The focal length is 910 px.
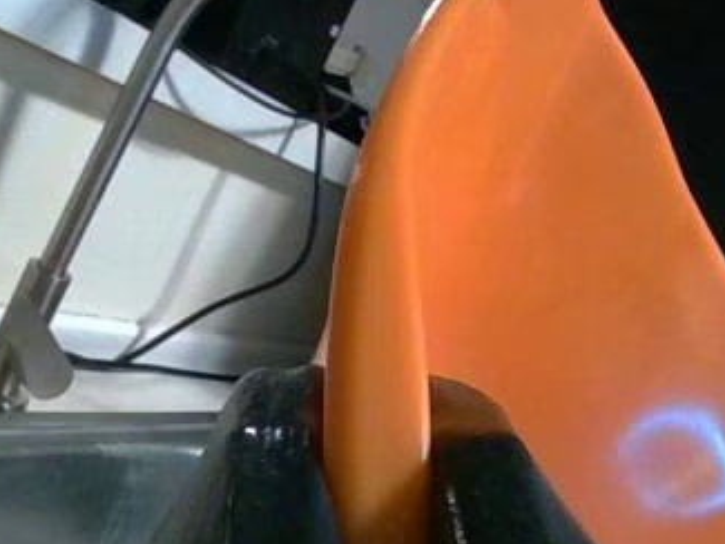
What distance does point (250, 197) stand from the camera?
738 millimetres

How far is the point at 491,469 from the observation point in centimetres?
7.0

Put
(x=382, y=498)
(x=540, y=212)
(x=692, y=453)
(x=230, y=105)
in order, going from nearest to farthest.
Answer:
(x=382, y=498) < (x=540, y=212) < (x=692, y=453) < (x=230, y=105)

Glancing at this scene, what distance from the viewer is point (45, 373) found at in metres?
0.493

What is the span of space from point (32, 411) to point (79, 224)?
0.122 meters

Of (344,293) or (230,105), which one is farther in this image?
(230,105)

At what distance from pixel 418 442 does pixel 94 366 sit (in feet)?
2.007

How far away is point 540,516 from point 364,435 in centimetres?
1.5

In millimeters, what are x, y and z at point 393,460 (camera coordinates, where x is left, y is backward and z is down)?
(-2, -71, 15)

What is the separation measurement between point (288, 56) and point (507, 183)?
58.5cm

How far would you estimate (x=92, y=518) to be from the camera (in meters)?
0.559

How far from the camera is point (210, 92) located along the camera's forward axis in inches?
23.46

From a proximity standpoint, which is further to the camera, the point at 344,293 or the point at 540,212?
the point at 540,212

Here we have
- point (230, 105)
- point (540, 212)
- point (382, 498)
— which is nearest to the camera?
point (382, 498)

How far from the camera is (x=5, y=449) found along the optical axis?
19.01 inches

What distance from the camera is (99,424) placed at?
22.29 inches

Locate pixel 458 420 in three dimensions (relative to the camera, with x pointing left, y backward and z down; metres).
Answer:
(-0.008, -0.076, 0.013)

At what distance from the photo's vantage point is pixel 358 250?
0.273ft

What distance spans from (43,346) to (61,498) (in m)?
0.106

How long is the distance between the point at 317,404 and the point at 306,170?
66.5 cm

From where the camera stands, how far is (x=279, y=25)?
706 mm

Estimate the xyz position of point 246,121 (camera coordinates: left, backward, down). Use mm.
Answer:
(84, -643, -107)

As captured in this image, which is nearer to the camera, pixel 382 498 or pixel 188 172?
pixel 382 498
